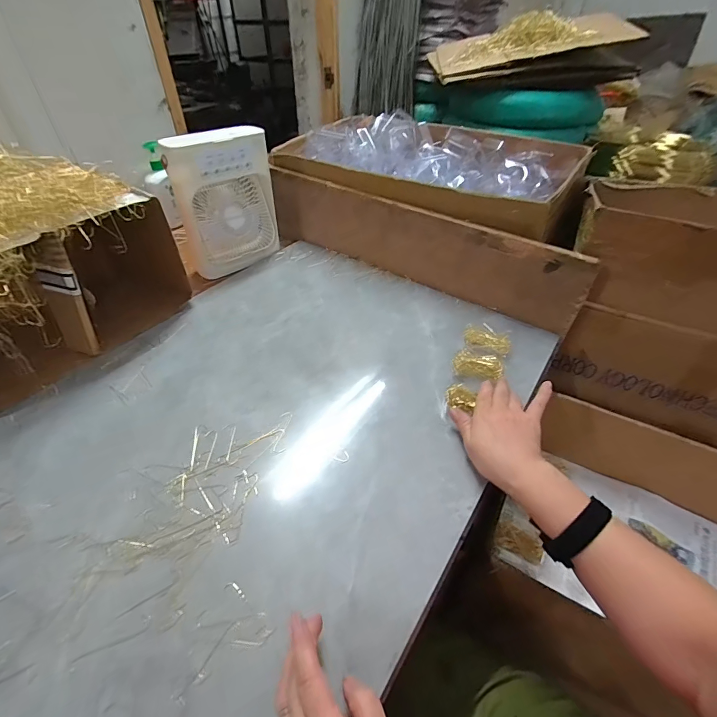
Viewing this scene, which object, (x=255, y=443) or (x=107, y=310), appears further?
(x=107, y=310)

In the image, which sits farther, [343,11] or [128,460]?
[343,11]

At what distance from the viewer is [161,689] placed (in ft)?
1.02

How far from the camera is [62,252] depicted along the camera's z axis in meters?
0.52

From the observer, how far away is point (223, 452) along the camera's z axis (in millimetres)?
474

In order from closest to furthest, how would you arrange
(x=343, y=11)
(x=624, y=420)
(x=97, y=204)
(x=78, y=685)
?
1. (x=78, y=685)
2. (x=97, y=204)
3. (x=624, y=420)
4. (x=343, y=11)

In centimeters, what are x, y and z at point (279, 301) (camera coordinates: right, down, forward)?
(-15.0, -10.9, 71.6)

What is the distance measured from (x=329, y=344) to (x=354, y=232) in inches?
12.98

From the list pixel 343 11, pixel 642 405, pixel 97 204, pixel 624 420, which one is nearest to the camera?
pixel 97 204

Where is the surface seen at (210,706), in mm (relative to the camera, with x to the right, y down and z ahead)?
(-119, 280, 304)

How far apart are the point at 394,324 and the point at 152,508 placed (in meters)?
0.45

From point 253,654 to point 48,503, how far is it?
0.28m

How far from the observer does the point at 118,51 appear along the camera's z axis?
32.45 inches

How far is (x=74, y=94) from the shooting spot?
0.79 m

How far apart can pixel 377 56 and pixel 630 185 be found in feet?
3.51

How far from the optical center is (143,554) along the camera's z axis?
0.39 metres

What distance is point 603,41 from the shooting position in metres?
1.07

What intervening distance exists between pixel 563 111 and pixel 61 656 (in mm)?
1622

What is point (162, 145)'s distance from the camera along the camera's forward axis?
0.65 m

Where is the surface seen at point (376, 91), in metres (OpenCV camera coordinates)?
(0.069, -1.040, 1.468)

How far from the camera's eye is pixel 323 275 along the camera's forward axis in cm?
78.7

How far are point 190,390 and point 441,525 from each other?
383mm
